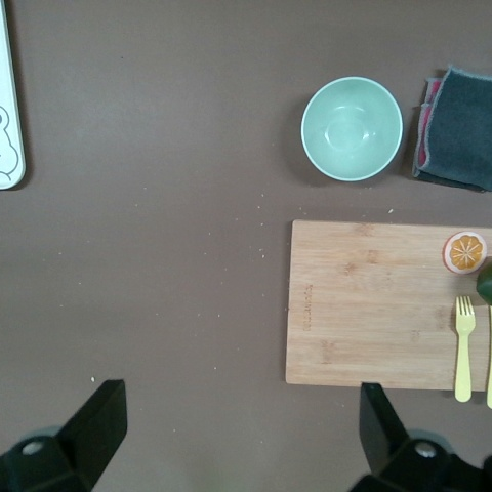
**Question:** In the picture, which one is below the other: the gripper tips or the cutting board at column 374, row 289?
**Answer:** the gripper tips

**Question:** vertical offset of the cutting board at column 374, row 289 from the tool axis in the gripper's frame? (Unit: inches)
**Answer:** 1.6 inches down

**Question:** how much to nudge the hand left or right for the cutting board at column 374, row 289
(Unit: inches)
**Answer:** 6.0 inches right

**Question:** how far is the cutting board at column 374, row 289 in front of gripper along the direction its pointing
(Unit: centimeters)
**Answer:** 37.3 centimeters

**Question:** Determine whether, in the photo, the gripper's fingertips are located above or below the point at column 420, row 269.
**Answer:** below

